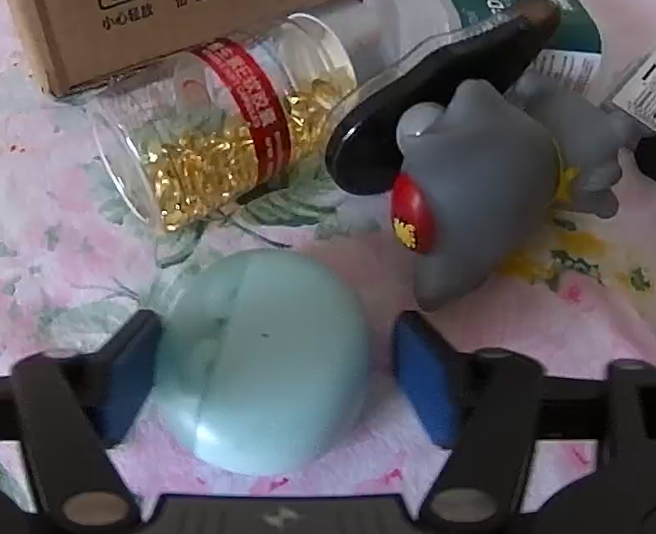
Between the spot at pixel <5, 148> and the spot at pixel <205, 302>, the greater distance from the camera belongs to the spot at pixel <5, 148>.
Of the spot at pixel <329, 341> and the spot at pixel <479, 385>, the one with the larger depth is the spot at pixel <329, 341>.
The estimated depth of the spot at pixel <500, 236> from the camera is 6.2 inches.
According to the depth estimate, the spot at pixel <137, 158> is 6.1 inches from the camera.
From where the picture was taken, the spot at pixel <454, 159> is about 5.7 inches away.
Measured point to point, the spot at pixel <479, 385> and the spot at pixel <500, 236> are 2.3 inches apart.
